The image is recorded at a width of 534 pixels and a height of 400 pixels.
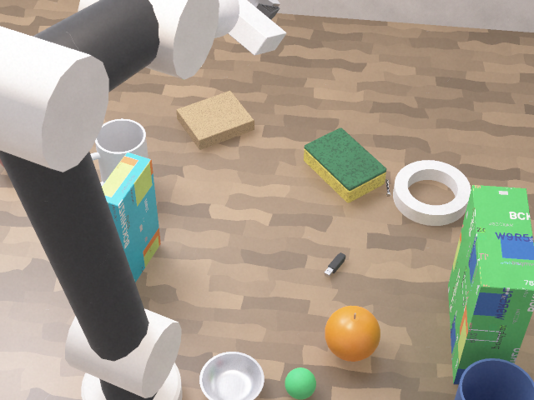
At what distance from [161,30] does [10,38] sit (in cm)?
17.3

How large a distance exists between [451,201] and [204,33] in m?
0.622

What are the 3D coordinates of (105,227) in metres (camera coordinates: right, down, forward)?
(-0.151, 0.026, 0.904)

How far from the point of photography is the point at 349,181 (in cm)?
144.8

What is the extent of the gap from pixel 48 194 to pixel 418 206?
733 mm

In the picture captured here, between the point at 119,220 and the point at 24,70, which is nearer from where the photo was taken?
the point at 24,70

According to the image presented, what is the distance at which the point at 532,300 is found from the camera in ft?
3.629

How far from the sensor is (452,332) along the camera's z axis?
128.3 centimetres

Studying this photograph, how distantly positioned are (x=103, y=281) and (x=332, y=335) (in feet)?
1.267

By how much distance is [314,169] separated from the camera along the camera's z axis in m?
1.505

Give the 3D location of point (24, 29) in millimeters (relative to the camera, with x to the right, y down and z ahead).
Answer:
(-439, -309, 1746)

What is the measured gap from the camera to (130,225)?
1276 mm

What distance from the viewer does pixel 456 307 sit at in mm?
1261

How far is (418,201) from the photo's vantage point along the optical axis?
4.706 ft

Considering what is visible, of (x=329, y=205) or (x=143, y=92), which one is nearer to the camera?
(x=329, y=205)

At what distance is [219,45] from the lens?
5.645 ft

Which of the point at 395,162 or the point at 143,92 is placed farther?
the point at 143,92
